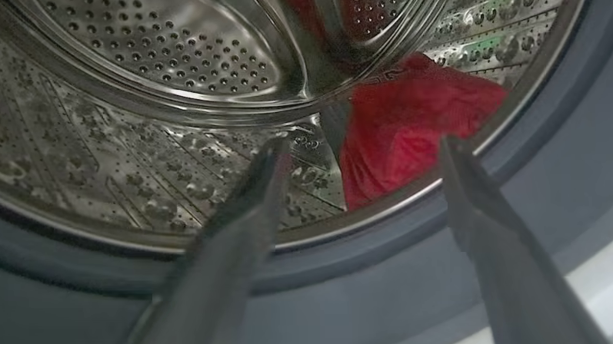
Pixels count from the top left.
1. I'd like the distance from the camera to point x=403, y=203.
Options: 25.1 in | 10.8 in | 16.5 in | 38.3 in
10.8 in
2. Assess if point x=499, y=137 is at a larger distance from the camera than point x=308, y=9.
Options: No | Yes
No
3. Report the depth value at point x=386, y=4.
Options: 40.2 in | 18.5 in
18.5 in
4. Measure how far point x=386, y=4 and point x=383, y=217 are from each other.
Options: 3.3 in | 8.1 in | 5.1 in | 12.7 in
12.7 in
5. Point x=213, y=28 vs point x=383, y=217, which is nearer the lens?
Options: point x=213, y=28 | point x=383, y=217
point x=383, y=217
